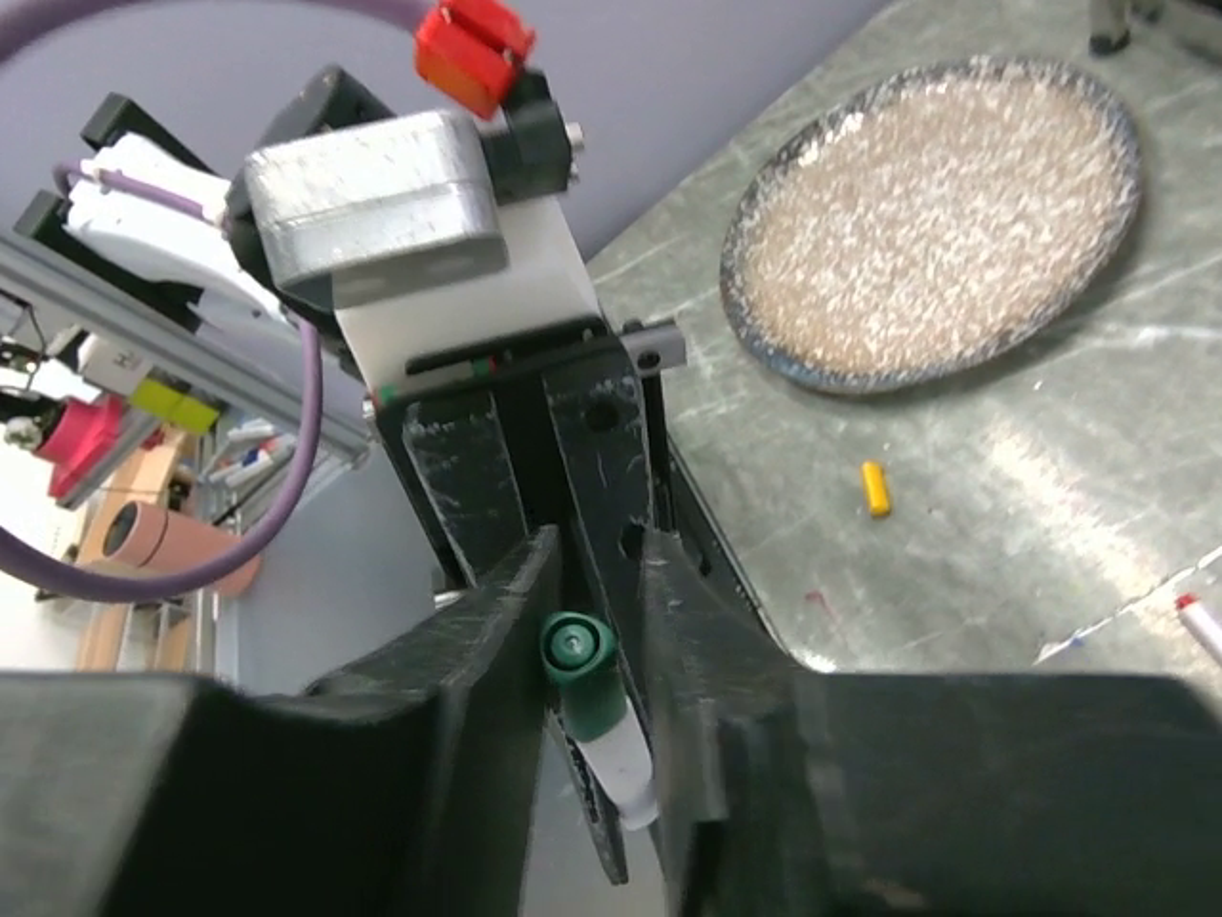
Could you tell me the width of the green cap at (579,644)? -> Just about 1.1 centimeters.
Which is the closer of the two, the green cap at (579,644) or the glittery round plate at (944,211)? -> It looks like the green cap is nearer.
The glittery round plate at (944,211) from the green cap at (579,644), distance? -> Best guess: 48.6 centimeters.
